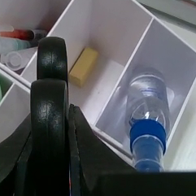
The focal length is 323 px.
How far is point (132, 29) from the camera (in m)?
0.25
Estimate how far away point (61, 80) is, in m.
0.10
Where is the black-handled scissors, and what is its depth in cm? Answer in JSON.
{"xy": [51, 60], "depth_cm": 10.7}
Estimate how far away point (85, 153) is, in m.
0.09
